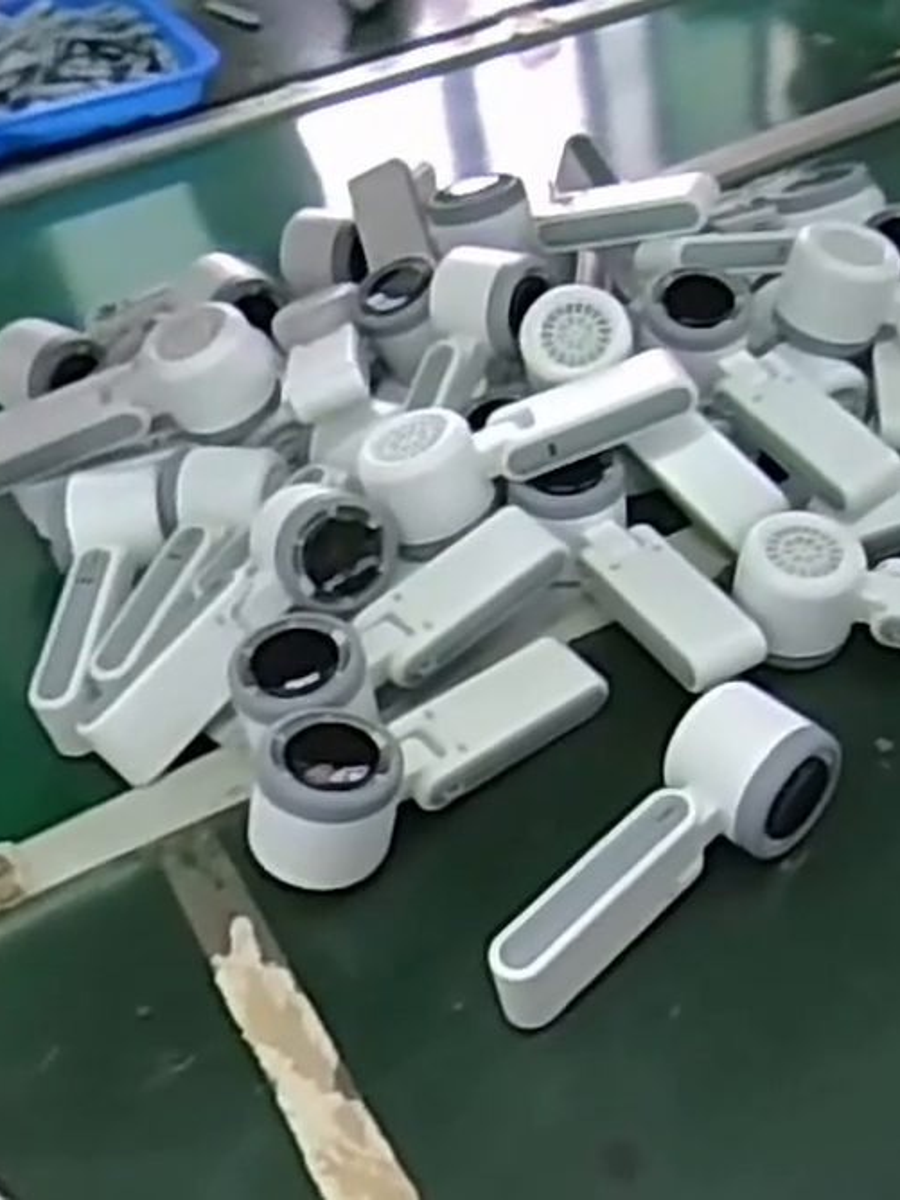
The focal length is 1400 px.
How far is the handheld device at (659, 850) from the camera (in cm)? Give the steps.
Edge pixels: (793, 708), (520, 1030)
Real size ≈ 16.8 cm
Size in the image = sqrt((793 - 520)^2 + (1030 - 708)^2) = 422 px
Depth = focal length * real size / size in the image = 1400 * 16.8 / 422 = 55.7 cm
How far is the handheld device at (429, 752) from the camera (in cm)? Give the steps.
Edge pixels: (255, 860), (559, 640)
Real size ≈ 16.0 cm
Size in the image = sqrt((559 - 255)^2 + (860 - 640)^2) = 375 px
Depth = focal length * real size / size in the image = 1400 * 16.0 / 375 = 59.7 cm
